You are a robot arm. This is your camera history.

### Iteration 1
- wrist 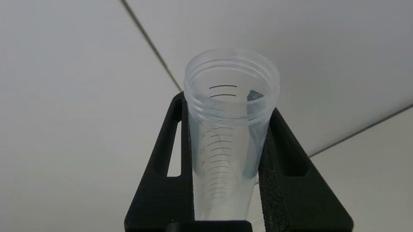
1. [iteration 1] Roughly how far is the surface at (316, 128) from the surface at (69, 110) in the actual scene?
40.3 centimeters

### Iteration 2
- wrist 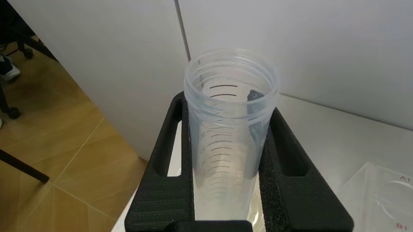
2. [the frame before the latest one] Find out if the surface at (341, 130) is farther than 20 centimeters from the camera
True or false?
true
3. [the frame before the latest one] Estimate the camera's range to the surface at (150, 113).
34.7 centimeters
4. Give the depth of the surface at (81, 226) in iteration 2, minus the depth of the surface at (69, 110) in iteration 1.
71.7 centimeters
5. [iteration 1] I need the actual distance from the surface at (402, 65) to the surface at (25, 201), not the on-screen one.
64.6 centimeters
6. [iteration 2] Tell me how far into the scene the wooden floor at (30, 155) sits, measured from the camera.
124.8 centimeters
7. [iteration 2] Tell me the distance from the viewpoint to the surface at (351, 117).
30.9 centimeters
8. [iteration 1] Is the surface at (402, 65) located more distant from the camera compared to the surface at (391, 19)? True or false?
true
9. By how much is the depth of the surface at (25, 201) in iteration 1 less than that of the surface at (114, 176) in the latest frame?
72.8 centimeters
